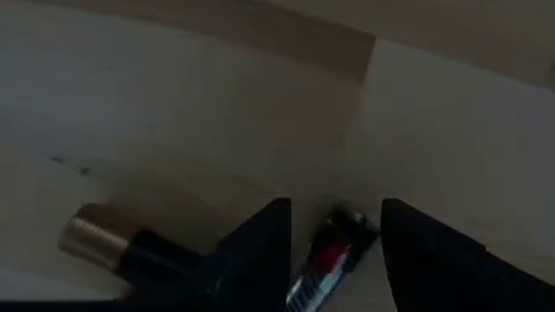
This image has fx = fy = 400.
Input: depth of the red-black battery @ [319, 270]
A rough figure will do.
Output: 0.12 m
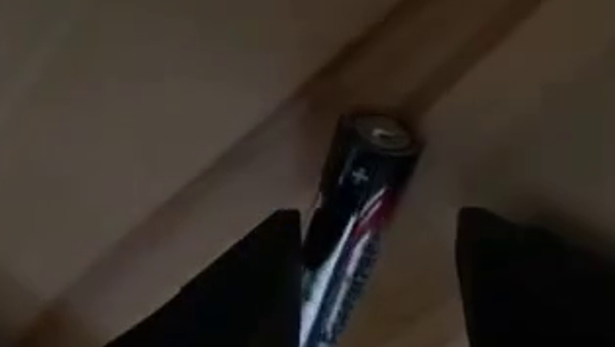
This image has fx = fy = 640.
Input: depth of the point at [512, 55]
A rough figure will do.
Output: 0.10 m
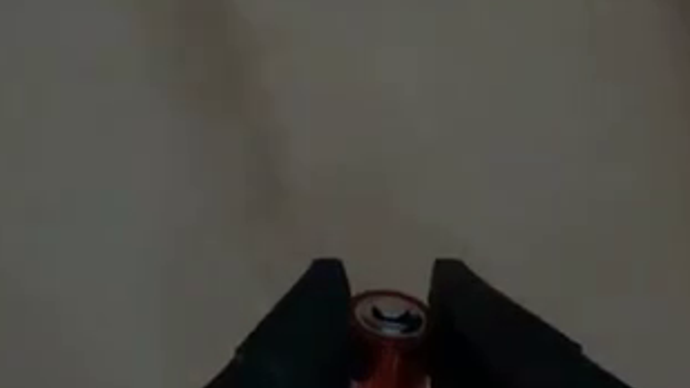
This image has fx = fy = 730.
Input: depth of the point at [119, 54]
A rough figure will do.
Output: 0.19 m
